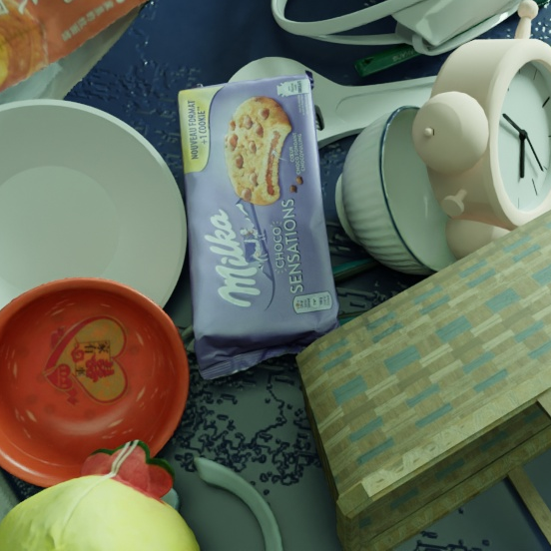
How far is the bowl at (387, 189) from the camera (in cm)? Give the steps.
Opposite edges: (384, 116), (427, 275)
Physical size ≈ 11.5 cm
Apparent size = √((427 - 384)² + (275 - 116)²) = 165 px
Focal length ≈ 920 px
Distance = focal length · physical size / apparent size = 920 · 11.5 / 165 = 64.1 cm
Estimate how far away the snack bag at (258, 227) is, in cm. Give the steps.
Opposite edges: (231, 83), (264, 361)
Physical size ≈ 18.9 cm
Apparent size = √((264 - 231)² + (361 - 83)²) = 280 px
Distance = focal length · physical size / apparent size = 920 · 18.9 / 280 = 62.1 cm
